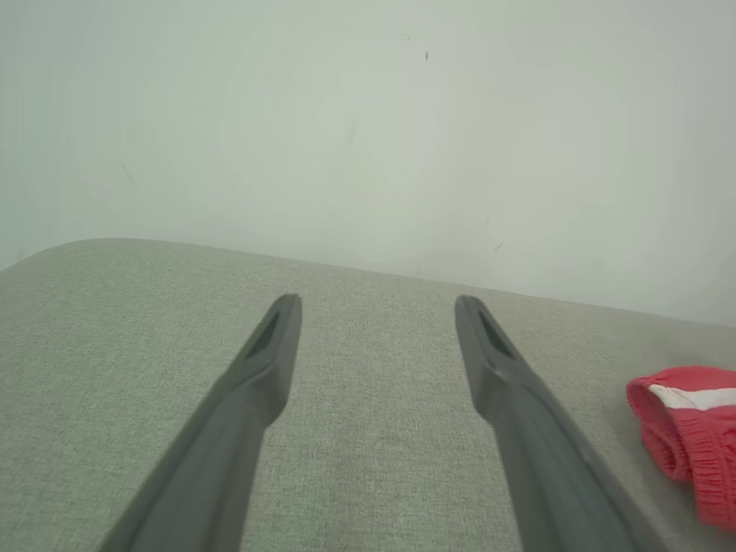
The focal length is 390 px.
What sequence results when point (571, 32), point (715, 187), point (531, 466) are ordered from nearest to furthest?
1. point (531, 466)
2. point (571, 32)
3. point (715, 187)

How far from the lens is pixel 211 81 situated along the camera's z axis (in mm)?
524

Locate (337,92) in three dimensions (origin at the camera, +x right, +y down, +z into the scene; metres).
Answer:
(-0.043, -0.254, 0.536)

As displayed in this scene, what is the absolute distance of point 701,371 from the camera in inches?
10.01

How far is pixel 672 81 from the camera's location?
537mm

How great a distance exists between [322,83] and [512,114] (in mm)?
274

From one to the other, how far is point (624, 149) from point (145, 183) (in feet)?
2.397

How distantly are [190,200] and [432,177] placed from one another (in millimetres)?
376

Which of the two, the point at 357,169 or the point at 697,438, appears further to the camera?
the point at 357,169

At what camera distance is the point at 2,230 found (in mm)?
595

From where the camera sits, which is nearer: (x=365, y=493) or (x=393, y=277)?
(x=365, y=493)

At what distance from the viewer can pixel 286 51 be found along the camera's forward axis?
51.3 cm

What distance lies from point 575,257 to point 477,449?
52.3 centimetres

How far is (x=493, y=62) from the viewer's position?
52.4 centimetres

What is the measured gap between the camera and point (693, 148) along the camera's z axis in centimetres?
57.7

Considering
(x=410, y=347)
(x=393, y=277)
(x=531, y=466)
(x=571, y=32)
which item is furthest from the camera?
(x=571, y=32)

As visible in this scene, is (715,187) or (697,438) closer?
(697,438)

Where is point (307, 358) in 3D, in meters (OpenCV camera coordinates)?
(-0.045, 0.062, 0.280)

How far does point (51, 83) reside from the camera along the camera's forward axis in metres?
0.514

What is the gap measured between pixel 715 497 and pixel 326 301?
0.297 m

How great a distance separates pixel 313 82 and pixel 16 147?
45.5cm

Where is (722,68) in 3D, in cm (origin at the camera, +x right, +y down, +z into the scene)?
(50.7, -29.8, 53.0)

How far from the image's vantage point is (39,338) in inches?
10.29
